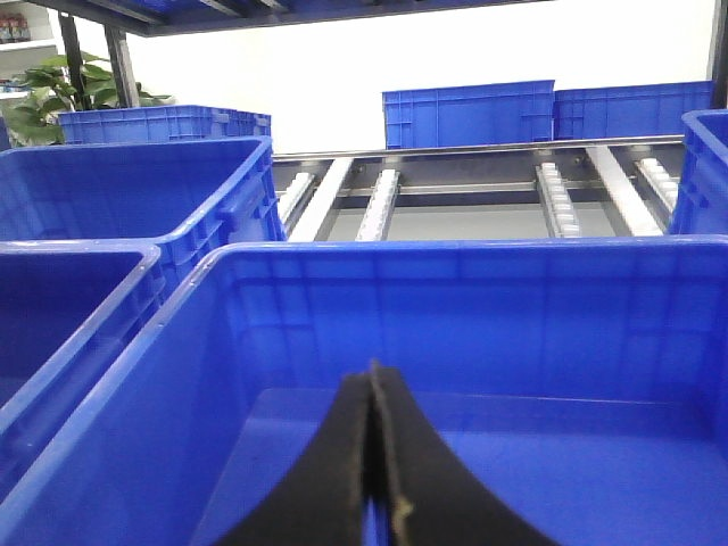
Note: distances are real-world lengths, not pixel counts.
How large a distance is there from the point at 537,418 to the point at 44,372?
1.271 feet

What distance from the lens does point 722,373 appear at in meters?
0.442

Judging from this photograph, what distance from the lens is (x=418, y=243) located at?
46.3 cm

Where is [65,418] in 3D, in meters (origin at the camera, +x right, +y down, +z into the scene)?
(-0.193, 0.103, 0.370)

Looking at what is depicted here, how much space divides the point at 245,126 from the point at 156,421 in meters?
1.649

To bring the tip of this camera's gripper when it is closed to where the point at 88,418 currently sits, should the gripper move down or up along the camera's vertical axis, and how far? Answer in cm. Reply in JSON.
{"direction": "down", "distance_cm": 5.8}

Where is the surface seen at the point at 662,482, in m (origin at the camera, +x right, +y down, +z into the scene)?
(0.228, 0.168, 0.426)

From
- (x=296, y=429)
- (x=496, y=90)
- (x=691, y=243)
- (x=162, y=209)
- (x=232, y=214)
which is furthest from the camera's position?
(x=496, y=90)

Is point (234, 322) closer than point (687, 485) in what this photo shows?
No

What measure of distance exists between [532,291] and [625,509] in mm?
171

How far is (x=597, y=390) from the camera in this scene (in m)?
0.498

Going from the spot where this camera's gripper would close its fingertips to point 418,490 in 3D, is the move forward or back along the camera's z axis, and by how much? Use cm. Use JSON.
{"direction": "back", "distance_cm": 4.4}

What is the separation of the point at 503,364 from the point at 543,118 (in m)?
1.064

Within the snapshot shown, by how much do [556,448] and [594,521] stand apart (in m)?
0.067

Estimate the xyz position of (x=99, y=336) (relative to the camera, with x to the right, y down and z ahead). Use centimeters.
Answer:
(-18.8, 5.5, 40.7)

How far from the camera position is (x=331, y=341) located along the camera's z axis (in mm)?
518

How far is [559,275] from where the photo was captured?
0.449m

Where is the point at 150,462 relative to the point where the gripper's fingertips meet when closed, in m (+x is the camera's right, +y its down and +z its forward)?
(-0.142, 0.102, 0.256)

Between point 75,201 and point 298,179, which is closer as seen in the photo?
point 75,201

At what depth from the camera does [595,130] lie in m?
1.701

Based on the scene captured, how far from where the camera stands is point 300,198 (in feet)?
3.463

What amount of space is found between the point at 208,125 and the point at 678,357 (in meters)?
1.463

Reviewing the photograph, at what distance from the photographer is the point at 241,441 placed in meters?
0.503

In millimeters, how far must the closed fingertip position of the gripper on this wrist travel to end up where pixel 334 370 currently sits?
424

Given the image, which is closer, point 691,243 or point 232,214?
point 691,243

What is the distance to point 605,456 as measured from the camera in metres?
0.453

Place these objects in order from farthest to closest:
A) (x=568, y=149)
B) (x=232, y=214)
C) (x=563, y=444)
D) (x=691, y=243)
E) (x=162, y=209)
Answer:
(x=568, y=149), (x=162, y=209), (x=232, y=214), (x=563, y=444), (x=691, y=243)
